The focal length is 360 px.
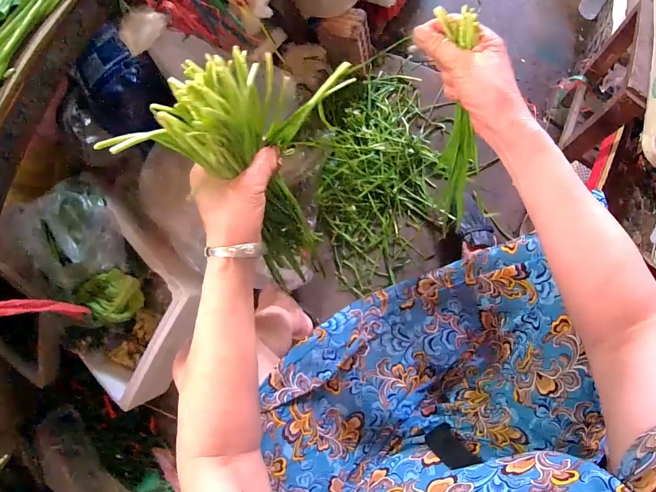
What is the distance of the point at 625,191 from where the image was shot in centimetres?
46.8

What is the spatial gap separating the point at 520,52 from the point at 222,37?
0.85 metres

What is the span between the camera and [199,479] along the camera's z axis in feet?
0.81

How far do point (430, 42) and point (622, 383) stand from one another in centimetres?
33.1

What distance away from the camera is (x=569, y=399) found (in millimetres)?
287

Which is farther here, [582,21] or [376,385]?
[582,21]

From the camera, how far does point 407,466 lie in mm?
334

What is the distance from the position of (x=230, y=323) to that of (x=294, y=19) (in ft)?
2.12

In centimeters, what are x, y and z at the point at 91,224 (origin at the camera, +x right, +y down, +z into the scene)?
(-49.2, -4.1, 62.5)

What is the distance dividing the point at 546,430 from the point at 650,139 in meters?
0.34

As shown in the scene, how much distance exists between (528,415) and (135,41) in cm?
62.9

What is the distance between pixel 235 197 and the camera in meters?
0.30

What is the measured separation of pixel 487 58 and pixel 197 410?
0.39m

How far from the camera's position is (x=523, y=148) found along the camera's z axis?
24.8cm

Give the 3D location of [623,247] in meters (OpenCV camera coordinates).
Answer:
(0.233, 0.003, 0.213)

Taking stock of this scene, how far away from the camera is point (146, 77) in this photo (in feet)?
2.11

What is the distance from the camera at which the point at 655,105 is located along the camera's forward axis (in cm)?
24.8

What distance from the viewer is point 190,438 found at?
28.0cm

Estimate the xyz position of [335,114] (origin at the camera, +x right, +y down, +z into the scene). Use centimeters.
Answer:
(1.5, -29.4, 76.5)
